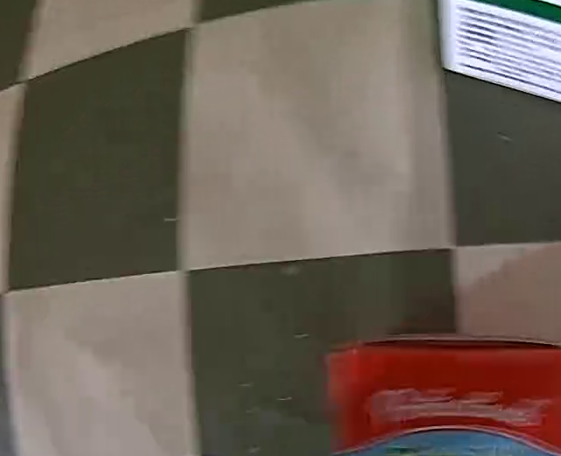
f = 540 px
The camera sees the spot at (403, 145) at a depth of 6.6in.
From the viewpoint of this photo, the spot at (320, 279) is 6.5in away.
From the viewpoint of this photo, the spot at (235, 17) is 7.7in away.
